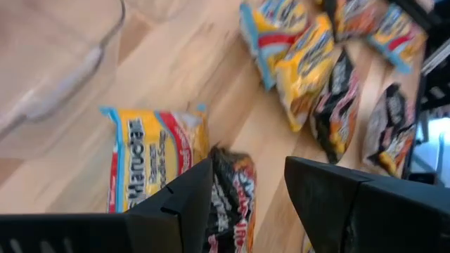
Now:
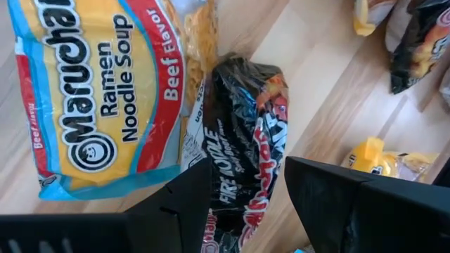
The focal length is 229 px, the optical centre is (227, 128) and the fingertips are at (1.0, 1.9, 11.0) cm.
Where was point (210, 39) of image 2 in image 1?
[205, 139]
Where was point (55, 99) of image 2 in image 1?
[126, 174]
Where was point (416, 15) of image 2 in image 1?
[317, 118]
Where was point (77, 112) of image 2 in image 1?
[136, 181]
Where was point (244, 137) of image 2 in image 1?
[230, 186]
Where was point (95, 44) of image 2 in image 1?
[148, 145]
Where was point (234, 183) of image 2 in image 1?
[226, 217]
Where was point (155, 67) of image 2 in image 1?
[176, 155]
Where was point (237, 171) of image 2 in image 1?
[227, 209]
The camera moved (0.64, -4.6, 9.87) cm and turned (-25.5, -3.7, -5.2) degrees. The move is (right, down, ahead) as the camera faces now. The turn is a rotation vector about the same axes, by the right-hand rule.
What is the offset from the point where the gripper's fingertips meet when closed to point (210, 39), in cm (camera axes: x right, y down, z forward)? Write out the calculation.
In image 1: (205, 139)
Lens distortion: small
With the camera's turn undone = (205, 139) rotated by (25.5, 3.7, 5.2) degrees = (223, 31)
Disparity in x = 223 - 210 = 13 px
Pixels from centre = 223 - 227 = -4 px
Depth = (focal length × move right - pixels from centre × move ahead) / disparity = (229 × 0.64 - (-4) × 9.87) / 13 = (146.56 - (-39.48)) / 13 = 186.04 / 13 = 14.3 cm
Right of the camera = (x - centre x) × depth / focal length = (210 - 227) × 14.3 / 229 = -1.1 cm
Down from the camera = (y - centre y) × depth / focal length = (39 - 128) × 14.3 / 229 = -5.6 cm
Offset = (right, down, depth) - fingertips = (-1.1, -5.6, 14.3) - (1.0, 1.9, 11.0) = (-2.1, -7.5, 3.3) cm
Is that point where the fingertips would close? no
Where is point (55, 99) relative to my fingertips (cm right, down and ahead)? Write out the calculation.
In image 1: (126, 174)
Lens distortion: small
With the camera's turn undone = (126, 174) rotated by (25.5, 3.7, 5.2) degrees = (143, 62)
Disparity in x = 143 - 55 = 88 px
Pixels from centre = 143 - 227 = -84 px
Depth = (focal length × move right - pixels from centre × move ahead) / disparity = (229 × 0.64 - (-84) × 9.87) / 88 = (146.56 - (-829.08)) / 88 = 975.64 / 88 = 11.1 cm
Right of the camera ≈ -8.5 cm
Down from the camera ≈ -1.4 cm
Offset = (right, down, depth) - fingertips = (-8.5, -1.4, 11.1) - (1.0, 1.9, 11.0) = (-9.5, -3.3, 0.1) cm
Is that point where the fingertips would close? no
